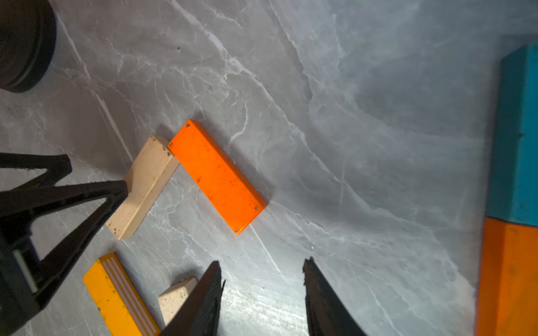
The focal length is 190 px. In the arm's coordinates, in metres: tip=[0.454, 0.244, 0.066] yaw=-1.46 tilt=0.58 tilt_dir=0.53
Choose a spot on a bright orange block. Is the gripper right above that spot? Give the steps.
Bright orange block: at (236, 200)
Spot straight below the gripper: (281, 240)
Error right in the picture ≈ -0.032 m
Error up in the picture ≈ 0.029 m
Picture right, in the arm's axes = (cos(yaw), sin(yaw)) = (cos(-1.46), sin(-1.46)) = (0.111, -0.994)
Picture up, in the arm's axes = (-sin(yaw), cos(yaw)) = (0.994, 0.111)
Move = error right * picture right + error up * picture up = -0.032 * (0.111, -0.994) + 0.029 * (0.994, 0.111) = (0.025, 0.035) m
New position = tip + move = (0.454, 0.244) + (0.025, 0.035) = (0.479, 0.279) m
Distance to move = sqrt(0.025^2 + 0.035^2) = 0.043 m
Lined up (within 0.02 m)? 0.043 >= 0.02, so no
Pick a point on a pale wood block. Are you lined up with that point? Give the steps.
Pale wood block: at (152, 169)
Spot straight below the gripper: (281, 240)
Error right in the picture ≈ -0.109 m
Error up in the picture ≈ 0.049 m
Picture right, in the arm's axes = (cos(yaw), sin(yaw)) = (cos(-1.46), sin(-1.46)) = (0.111, -0.994)
Picture up, in the arm's axes = (-sin(yaw), cos(yaw)) = (0.994, 0.111)
Move = error right * picture right + error up * picture up = -0.109 * (0.111, -0.994) + 0.049 * (0.994, 0.111) = (0.037, 0.114) m
New position = tip + move = (0.454, 0.244) + (0.037, 0.114) = (0.491, 0.358) m
Distance to move = sqrt(0.037^2 + 0.114^2) = 0.120 m
Lined up (within 0.02 m)? 0.120 >= 0.02, so no
